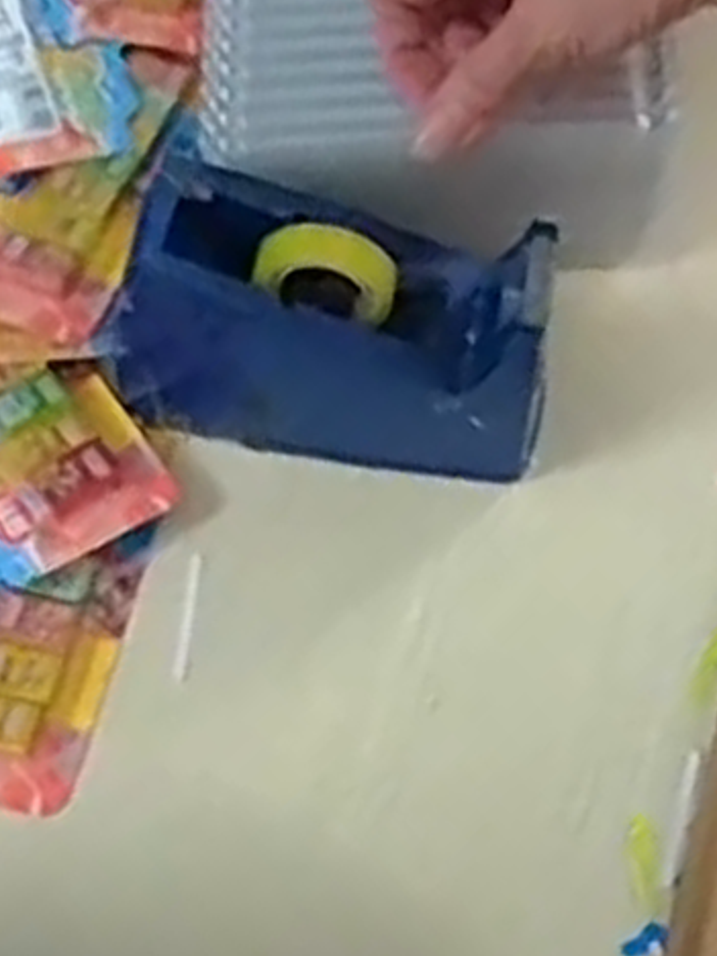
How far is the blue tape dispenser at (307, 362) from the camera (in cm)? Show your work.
Opposite edges: (125, 277), (542, 368)
Physical span ≈ 13.5 cm
Apparent span = √((542 − 125)² + (368 − 277)²) = 427 px
Focal length ≈ 1550 px
Depth = focal length × physical span / apparent span = 1550 × 13.5 / 427 = 49.0 cm
